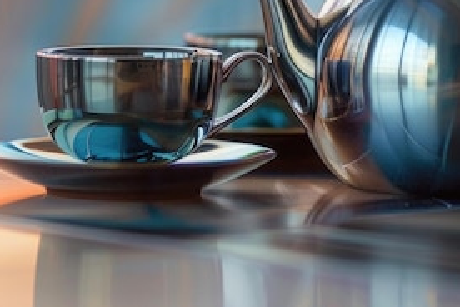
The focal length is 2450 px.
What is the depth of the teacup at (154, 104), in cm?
118.2
